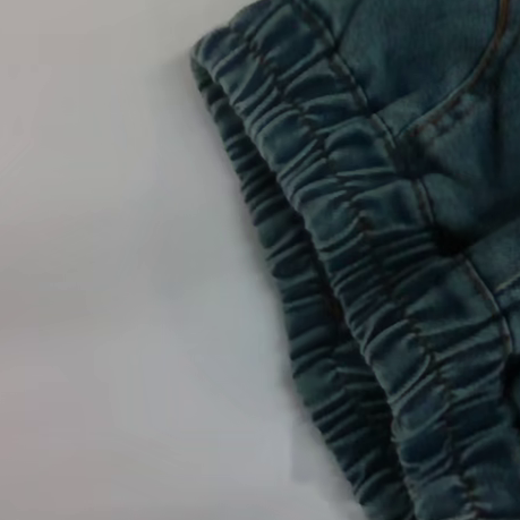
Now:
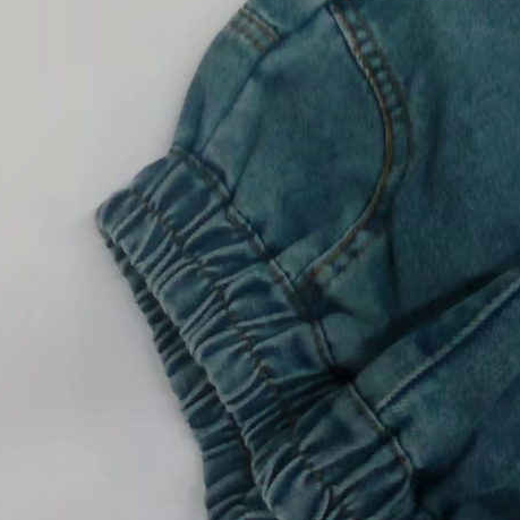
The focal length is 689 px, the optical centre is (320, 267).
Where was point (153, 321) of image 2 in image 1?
[243, 169]
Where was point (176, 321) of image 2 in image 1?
[273, 165]
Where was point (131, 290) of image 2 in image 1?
[221, 137]
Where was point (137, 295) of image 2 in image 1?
[227, 141]
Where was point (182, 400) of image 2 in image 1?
[269, 248]
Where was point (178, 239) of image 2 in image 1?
[279, 83]
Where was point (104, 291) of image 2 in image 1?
[192, 137]
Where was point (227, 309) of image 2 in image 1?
[327, 158]
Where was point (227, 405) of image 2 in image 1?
[320, 252]
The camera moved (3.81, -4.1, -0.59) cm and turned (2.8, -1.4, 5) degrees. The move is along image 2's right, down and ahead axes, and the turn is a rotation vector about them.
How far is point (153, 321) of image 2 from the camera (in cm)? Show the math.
Same point in image 1: (243, 169)
Lens distortion: small
Without the rotation = (243, 169) rotated by (-2.8, 1.4, -5) degrees = (254, 210)
Parallax in y = 210 - 321 = -111 px
Pixels from centre = 210 - 267 = -57 px
Depth = (focal length · move down - pixels from centre · move ahead) / parallax = (689 · (-4.1) - (-57) · (-0.59)) / (-111) = (-2824.9 - 33.63) / (-111) = -2858.53 / (-111) = 25.8 cm
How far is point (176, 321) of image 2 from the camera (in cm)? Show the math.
Same point in image 1: (273, 165)
Lens distortion: small
Without the rotation = (273, 165) rotated by (-2.8, 1.4, -5) degrees = (283, 203)
Parallax in y = 203 - 321 = -118 px
Pixels from centre = 203 - 267 = -64 px
Depth = (focal length · move down - pixels from centre · move ahead) / parallax = (689 · (-4.1) - (-64) · (-0.59)) / (-118) = (-2824.9 - 37.76) / (-118) = -2862.66 / (-118) = 24.3 cm
